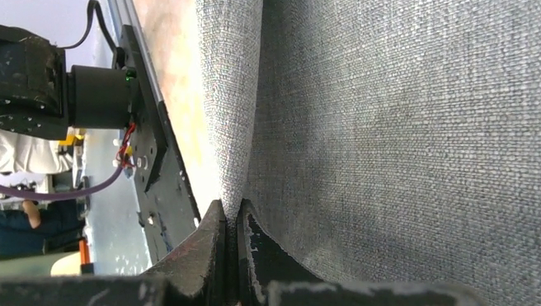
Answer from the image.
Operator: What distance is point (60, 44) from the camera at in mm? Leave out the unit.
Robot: 604
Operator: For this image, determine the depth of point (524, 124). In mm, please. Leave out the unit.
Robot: 86
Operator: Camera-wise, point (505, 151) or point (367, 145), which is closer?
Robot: point (505, 151)
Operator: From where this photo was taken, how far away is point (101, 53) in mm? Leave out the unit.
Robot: 578
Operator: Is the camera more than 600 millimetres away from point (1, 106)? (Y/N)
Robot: N.
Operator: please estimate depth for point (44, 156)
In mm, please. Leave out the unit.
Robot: 1552
